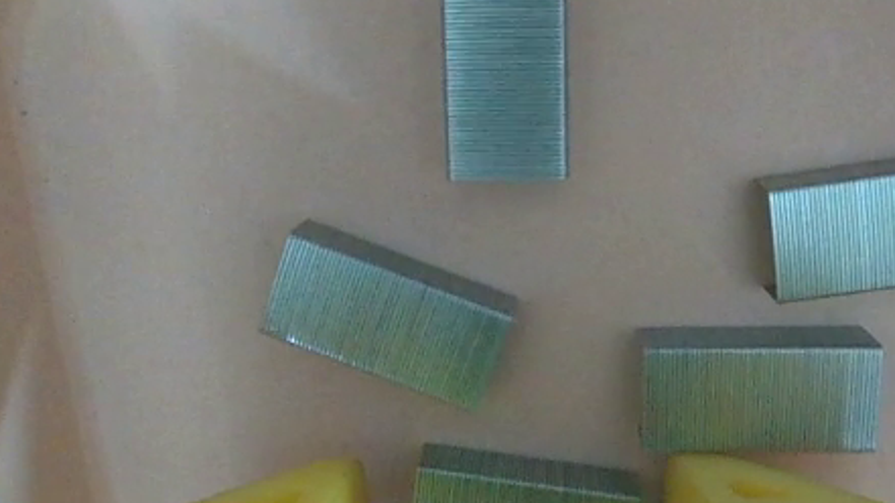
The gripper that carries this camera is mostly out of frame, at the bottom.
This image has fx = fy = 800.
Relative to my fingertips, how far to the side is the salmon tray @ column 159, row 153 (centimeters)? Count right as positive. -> -4.0
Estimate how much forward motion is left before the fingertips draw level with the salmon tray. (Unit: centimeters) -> 1.3
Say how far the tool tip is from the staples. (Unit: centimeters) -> 5.2
